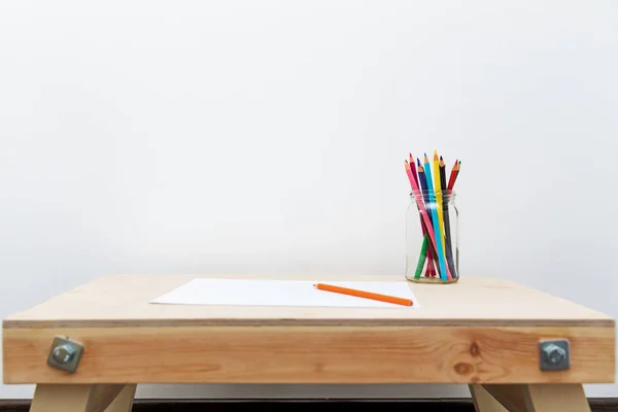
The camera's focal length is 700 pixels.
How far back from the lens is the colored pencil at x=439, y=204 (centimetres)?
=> 92.8
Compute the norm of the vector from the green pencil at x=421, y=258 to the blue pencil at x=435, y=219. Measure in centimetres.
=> 5.7
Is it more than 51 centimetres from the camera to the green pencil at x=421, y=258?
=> Yes.
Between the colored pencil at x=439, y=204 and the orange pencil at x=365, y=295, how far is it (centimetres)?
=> 17.9
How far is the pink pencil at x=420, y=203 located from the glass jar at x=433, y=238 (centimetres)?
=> 5.0
